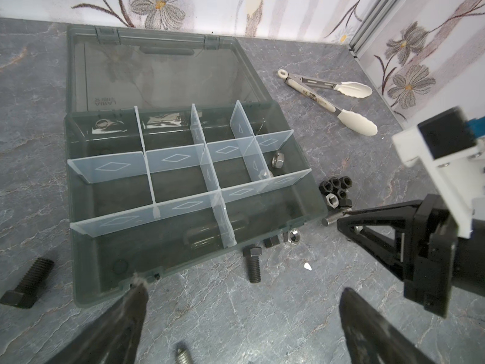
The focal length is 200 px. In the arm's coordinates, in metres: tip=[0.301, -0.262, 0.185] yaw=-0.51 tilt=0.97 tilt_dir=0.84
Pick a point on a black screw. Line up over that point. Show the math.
Black screw: at (21, 297)
Where the gripper would land: (196, 293)
Gap right in the picture ≈ -0.156 m
Gap up in the picture ≈ -0.001 m
Picture right, in the arm's axes = (cos(yaw), sin(yaw)) = (cos(-0.51), sin(-0.51)) = (0.873, -0.488)
Picture up, in the arm's axes = (-sin(yaw), cos(yaw)) = (0.488, 0.873)
Move = gap right × picture right + gap up × picture up = -0.156 × (0.873, -0.488) + (-0.001) × (0.488, 0.873) = (-0.137, 0.075) m
Target = tip + move = (0.301, -0.262) + (-0.137, 0.075) = (0.164, -0.187) m
Distance to move = √((-0.137)² + 0.075²) = 0.156 m
Lined up already (within 0.02 m)? 0.156 ≥ 0.02, so no
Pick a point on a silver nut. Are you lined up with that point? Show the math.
Silver nut: at (279, 157)
Where the gripper would land: (196, 293)
Gap right in the picture ≈ 0.114 m
Gap up in the picture ≈ 0.183 m
Picture right, in the arm's axes = (cos(yaw), sin(yaw)) = (cos(-0.51), sin(-0.51)) = (0.873, -0.488)
Picture up, in the arm's axes = (-sin(yaw), cos(yaw)) = (0.488, 0.873)
Move = gap right × picture right + gap up × picture up = 0.114 × (0.873, -0.488) + 0.183 × (0.488, 0.873) = (0.189, 0.104) m
Target = tip + move = (0.301, -0.262) + (0.189, 0.104) = (0.490, -0.158) m
Distance to move = √(0.189² + 0.104²) = 0.216 m
Lined up (within 0.02 m)? 0.216 ≥ 0.02, so no
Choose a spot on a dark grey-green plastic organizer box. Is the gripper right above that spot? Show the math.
Dark grey-green plastic organizer box: at (176, 128)
Where the gripper would land: (196, 293)
Gap right in the picture ≈ -0.052 m
Gap up in the picture ≈ 0.215 m
Picture right, in the arm's axes = (cos(yaw), sin(yaw)) = (cos(-0.51), sin(-0.51)) = (0.873, -0.488)
Picture up, in the arm's axes = (-sin(yaw), cos(yaw)) = (0.488, 0.873)
Move = gap right × picture right + gap up × picture up = -0.052 × (0.873, -0.488) + 0.215 × (0.488, 0.873) = (0.060, 0.213) m
Target = tip + move = (0.301, -0.262) + (0.060, 0.213) = (0.361, -0.049) m
Distance to move = √(0.060² + 0.213²) = 0.221 m
Lined up (within 0.02 m)? 0.221 ≥ 0.02, so no
